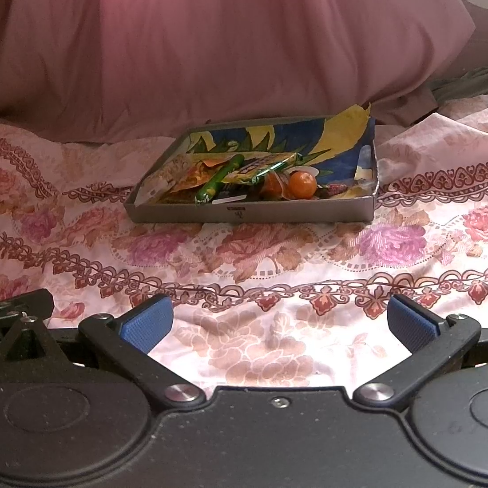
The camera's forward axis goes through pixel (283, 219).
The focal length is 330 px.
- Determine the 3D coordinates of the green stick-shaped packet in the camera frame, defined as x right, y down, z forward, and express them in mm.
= -80, -52, 433
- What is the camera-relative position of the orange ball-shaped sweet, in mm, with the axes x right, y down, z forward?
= 27, -39, 394
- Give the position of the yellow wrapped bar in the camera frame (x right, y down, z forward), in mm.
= -22, -62, 418
